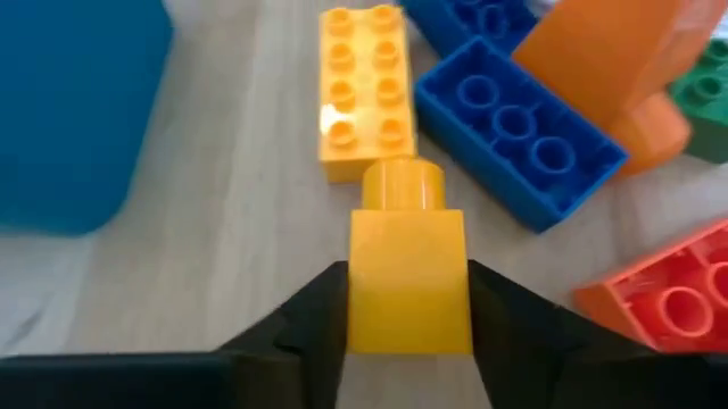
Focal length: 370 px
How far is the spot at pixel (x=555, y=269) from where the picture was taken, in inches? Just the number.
4.9
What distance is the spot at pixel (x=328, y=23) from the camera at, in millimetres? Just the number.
139
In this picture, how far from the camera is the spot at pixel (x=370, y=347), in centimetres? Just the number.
9.5
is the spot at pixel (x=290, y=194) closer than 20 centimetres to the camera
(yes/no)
yes
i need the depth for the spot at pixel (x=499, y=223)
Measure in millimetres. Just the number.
130
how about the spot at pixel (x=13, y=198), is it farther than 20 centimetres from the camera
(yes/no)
no
